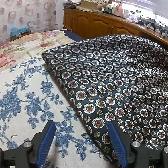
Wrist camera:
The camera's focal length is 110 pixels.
Input: How far off is the spot at (151,70) from the pink floral blanket located at (7,52)? A rough figure will do.
Output: That's roughly 110 centimetres.
Input: The wooden cabinet located at (101,23) vs the pink floral blanket located at (7,52): how much deeper into the scene is the first? A rough figure will do.
Output: Roughly 52 centimetres.
Input: Can you tell how far the spot at (151,70) is from the camera? A rough figure will do.
Output: 24 centimetres from the camera.
Input: which is deeper the spot at (119,155) or the spot at (44,122)
Output: The spot at (44,122) is further.
Input: Which of the spot at (96,44) and the spot at (95,153) is at the front, depth-wise?
Output: The spot at (95,153), by the look of it.
Input: How far does the spot at (50,151) sit from the wooden cabinet located at (101,23)? A rough figure will do.
Output: My estimate is 156 centimetres.
Input: Looking at this photo, what's the depth of the spot at (10,45)? A rough figure will do.
Output: I'd say 94 centimetres.
Input: I want to know how far the spot at (50,151) is from the camera. A rough figure will do.
Output: I'd estimate 12 centimetres.
